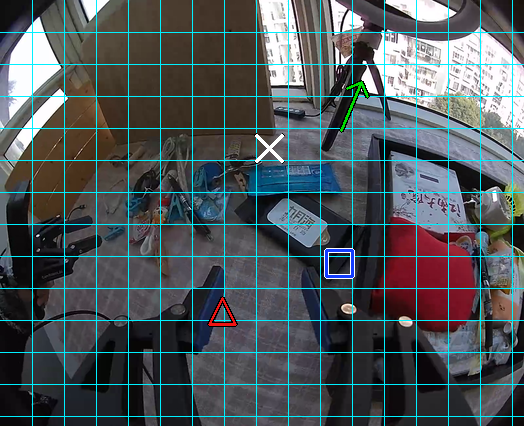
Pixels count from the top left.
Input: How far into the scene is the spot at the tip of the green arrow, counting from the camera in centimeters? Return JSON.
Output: {"estimate_cm": 33}
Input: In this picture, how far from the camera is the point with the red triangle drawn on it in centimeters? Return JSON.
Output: {"estimate_cm": 21}
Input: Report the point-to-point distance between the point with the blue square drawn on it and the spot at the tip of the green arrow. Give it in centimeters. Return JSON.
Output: {"estimate_cm": 40}
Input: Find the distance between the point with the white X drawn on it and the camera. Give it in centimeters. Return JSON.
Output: {"estimate_cm": 33}
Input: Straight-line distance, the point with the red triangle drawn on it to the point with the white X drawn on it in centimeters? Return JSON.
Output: {"estimate_cm": 26}
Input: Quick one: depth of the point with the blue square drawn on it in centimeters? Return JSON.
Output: {"estimate_cm": 20}
